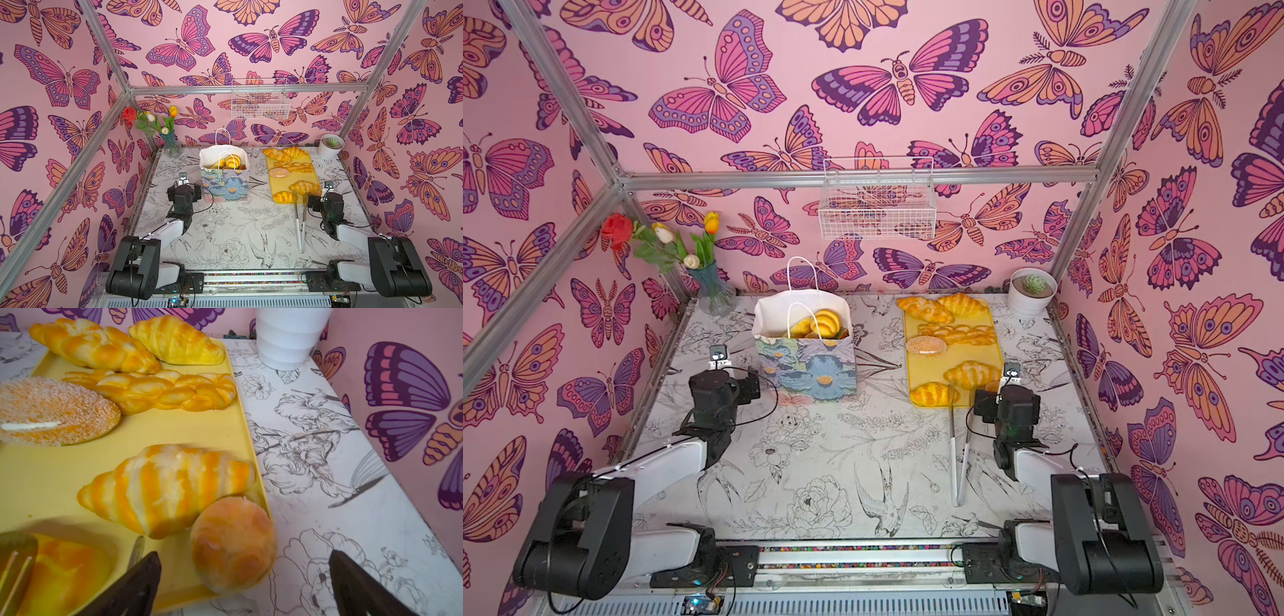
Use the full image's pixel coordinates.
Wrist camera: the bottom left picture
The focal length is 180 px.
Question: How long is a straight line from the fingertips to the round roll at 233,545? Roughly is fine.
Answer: 3 centimeters away.

